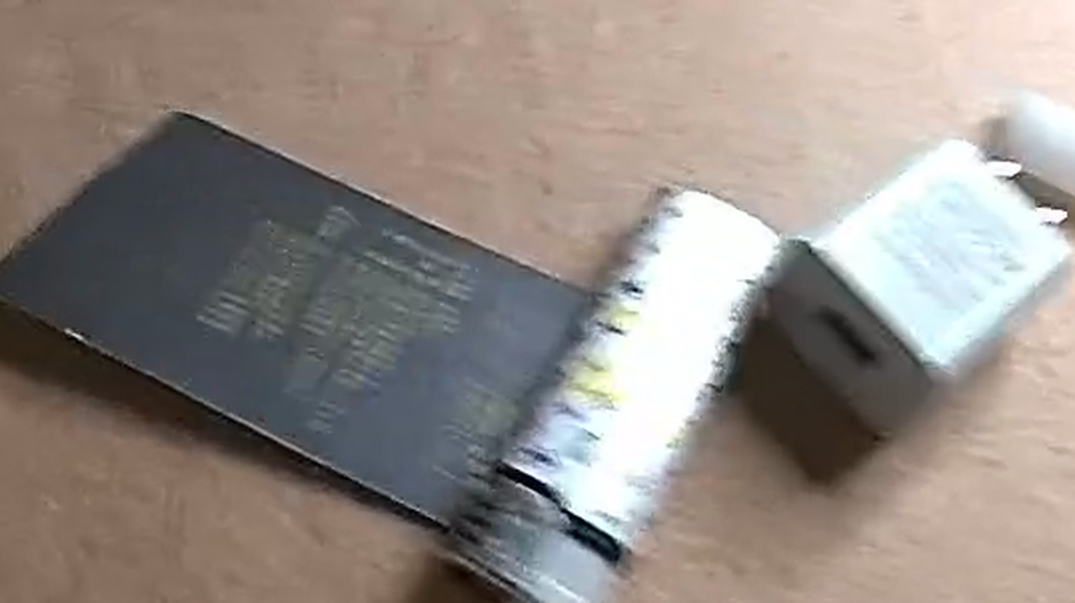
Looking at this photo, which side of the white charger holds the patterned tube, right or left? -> left
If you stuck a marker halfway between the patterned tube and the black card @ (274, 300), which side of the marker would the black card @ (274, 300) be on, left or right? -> left
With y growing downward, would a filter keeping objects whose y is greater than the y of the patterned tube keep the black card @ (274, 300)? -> no
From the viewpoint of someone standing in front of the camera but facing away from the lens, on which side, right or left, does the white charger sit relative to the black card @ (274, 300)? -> right
